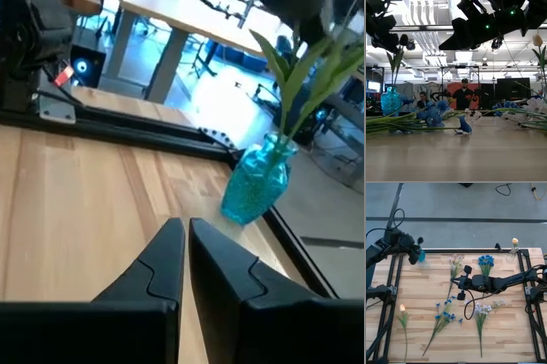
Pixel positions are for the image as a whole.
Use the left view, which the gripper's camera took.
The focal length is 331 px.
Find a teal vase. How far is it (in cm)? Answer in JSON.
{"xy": [256, 183], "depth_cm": 42.0}
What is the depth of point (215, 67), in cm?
445.3
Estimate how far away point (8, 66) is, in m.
0.41
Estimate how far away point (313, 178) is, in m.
2.86
